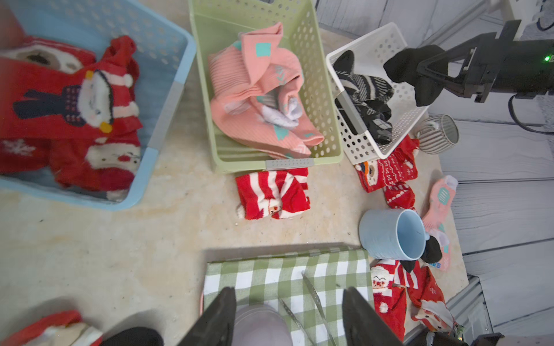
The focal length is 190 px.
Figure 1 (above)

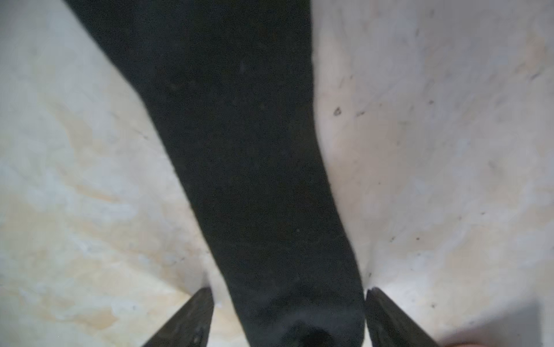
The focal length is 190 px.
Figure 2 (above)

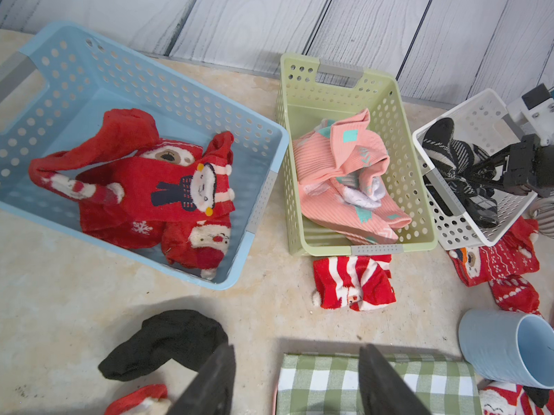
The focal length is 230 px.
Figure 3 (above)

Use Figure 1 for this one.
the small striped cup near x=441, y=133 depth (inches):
19.9
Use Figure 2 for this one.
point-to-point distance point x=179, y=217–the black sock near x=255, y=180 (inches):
1.2
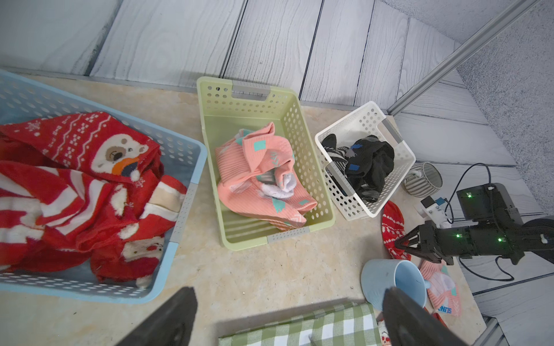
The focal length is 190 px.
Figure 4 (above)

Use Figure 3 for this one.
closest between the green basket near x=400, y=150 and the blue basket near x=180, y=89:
blue basket
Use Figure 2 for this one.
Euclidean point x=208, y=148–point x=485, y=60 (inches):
3.6
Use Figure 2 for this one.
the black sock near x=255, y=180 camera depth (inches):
2.7
